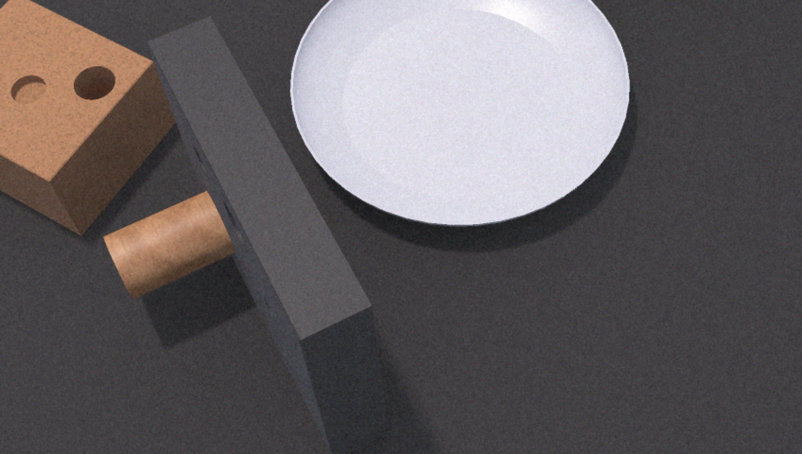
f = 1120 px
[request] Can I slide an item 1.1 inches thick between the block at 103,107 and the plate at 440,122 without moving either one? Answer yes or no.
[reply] Yes.
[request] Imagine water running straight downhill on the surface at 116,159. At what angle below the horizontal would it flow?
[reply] 90°.
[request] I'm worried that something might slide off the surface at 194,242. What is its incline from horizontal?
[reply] 45°.
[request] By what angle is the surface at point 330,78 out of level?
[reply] 27°.
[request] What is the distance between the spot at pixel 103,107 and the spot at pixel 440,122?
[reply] 5.7 inches.
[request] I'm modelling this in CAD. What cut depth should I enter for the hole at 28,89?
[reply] 0.2 inches.
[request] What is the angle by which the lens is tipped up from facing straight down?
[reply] 29°.
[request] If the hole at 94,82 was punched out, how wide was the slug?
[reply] 0.7 inches.
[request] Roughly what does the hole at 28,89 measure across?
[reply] 0.6 inches.
